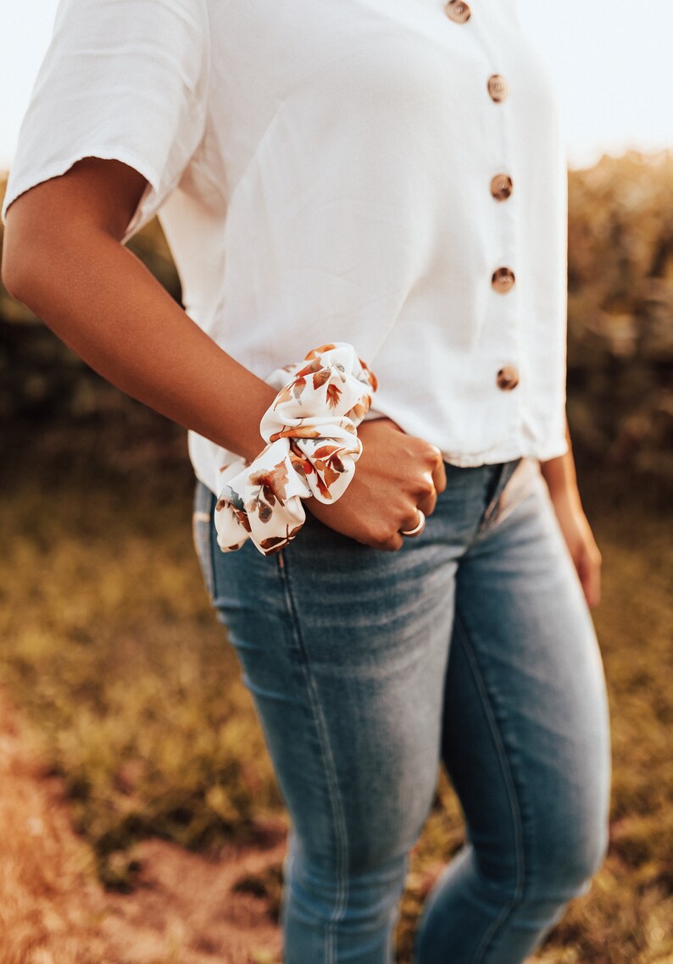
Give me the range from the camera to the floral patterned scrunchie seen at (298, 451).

92.9 centimetres

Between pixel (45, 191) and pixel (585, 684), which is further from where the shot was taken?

pixel (585, 684)

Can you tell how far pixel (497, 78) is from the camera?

98.7 centimetres

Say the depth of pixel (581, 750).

113.5 centimetres

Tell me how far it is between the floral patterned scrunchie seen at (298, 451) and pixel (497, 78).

32.4 centimetres

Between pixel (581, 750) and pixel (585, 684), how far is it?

5.9 centimetres

